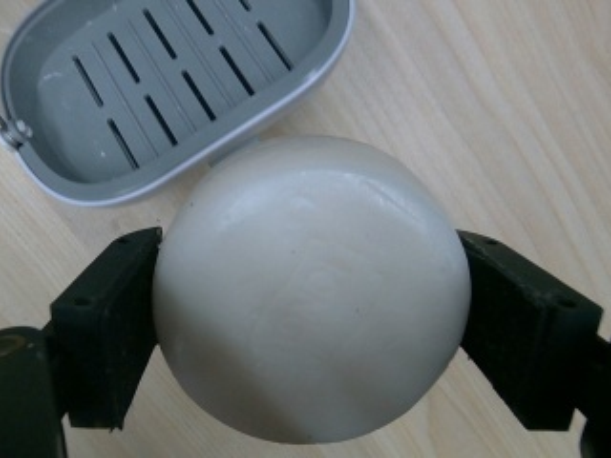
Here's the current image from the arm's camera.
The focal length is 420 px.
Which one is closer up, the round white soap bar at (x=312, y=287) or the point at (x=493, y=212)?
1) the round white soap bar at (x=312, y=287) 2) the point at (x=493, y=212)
1

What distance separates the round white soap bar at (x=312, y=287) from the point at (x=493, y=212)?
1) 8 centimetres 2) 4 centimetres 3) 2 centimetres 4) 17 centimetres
4

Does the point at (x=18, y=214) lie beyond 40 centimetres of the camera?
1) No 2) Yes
1

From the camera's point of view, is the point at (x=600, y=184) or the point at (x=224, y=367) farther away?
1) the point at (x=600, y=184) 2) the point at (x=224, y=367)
1

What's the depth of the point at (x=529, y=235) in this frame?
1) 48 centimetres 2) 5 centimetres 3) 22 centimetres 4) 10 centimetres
3

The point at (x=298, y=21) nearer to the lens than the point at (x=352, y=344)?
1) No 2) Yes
1

